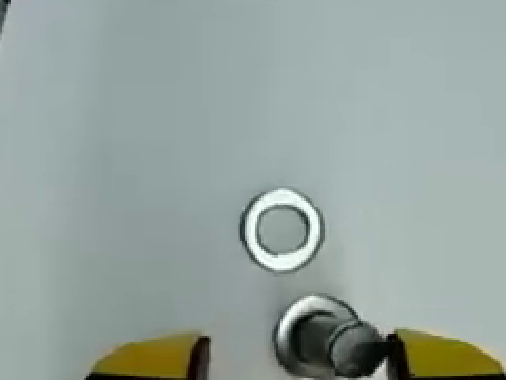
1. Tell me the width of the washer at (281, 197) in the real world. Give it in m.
0.03 metres
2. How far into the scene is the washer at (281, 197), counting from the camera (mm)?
198 millimetres
